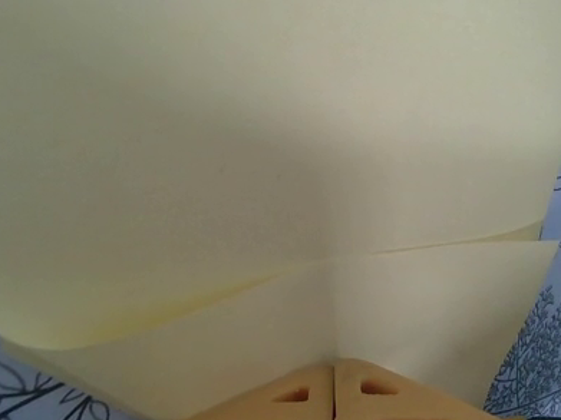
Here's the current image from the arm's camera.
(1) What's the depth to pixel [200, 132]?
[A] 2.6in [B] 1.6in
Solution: [A]
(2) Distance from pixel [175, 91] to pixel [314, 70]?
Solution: 0.8in
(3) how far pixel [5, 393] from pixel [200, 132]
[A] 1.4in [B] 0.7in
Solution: [A]
